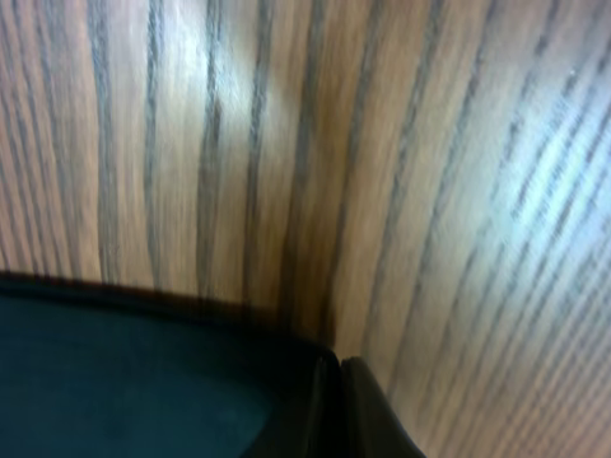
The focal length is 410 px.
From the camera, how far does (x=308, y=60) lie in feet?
0.252

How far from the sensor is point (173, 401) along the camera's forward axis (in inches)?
4.51

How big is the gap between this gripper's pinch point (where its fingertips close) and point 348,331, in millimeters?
13

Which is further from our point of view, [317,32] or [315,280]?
[315,280]

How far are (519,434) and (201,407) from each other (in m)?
0.091

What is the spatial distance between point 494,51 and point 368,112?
2.5 centimetres

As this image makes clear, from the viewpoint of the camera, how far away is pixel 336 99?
0.079 metres

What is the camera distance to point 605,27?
69 mm

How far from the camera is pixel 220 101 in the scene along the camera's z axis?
82mm

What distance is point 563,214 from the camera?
0.085 m

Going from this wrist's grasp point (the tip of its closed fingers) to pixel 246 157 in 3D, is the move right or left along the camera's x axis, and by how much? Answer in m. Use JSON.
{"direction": "left", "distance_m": 0.018}

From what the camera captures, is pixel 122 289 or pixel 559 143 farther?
pixel 122 289

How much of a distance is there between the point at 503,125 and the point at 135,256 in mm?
85

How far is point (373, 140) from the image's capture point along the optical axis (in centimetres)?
8.2

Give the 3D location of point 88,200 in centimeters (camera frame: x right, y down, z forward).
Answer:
(-4.8, -0.6, 9.4)

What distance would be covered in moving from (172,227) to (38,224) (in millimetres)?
31

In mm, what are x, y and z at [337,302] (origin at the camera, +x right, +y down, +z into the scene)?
(8, 18, 100)

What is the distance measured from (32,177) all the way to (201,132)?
4.0 centimetres

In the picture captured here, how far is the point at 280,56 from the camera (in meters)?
0.077

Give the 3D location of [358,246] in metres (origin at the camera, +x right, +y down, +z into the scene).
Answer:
(0.012, 0.004, 0.093)

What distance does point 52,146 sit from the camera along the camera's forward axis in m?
0.089

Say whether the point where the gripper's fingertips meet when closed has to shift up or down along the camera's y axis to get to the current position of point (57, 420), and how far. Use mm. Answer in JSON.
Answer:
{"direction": "down", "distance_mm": 20}

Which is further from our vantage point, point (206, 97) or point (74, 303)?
point (74, 303)

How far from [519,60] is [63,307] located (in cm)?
11.6

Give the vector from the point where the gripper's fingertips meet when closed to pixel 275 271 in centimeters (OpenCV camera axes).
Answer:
(-1.3, -2.5, 0.3)
